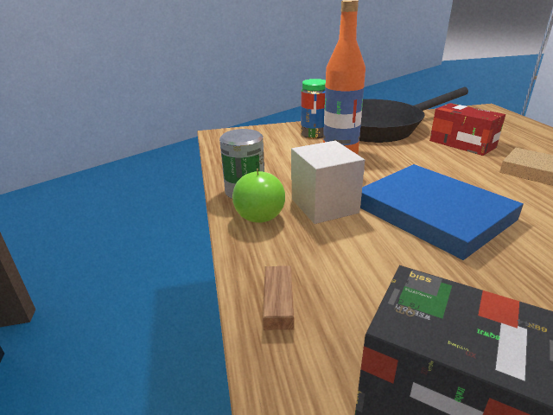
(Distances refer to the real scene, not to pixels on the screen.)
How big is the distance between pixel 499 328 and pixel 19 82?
2.49 metres

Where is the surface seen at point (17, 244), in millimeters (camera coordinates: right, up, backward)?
(-1175, -167, -1769)

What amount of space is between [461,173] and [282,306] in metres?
0.52

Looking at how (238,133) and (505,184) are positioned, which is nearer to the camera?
(238,133)

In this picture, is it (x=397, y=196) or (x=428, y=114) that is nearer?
(x=397, y=196)

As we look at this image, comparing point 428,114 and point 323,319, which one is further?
point 428,114

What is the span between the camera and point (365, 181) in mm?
746

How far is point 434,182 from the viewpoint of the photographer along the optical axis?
66.5 cm

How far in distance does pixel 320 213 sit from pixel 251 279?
0.17 m

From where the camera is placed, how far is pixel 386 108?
41.90 inches

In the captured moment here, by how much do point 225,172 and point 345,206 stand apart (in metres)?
0.21

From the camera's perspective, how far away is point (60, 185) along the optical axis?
227.9 centimetres

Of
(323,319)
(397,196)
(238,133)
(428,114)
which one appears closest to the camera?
(323,319)

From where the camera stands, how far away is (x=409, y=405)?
21.5 centimetres

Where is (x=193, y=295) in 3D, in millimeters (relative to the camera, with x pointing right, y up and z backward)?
(-308, -327, -1452)

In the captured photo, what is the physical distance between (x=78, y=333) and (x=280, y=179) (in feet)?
3.25

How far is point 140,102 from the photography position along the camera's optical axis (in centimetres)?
255.3

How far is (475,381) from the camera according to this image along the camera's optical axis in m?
0.18

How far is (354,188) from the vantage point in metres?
0.61

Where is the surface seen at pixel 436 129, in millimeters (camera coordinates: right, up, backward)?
(368, 179, -893)

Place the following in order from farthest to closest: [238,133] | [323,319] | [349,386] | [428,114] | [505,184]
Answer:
[428,114] > [505,184] > [238,133] > [323,319] > [349,386]

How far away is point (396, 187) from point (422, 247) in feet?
0.44

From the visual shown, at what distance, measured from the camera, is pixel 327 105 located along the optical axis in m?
0.78
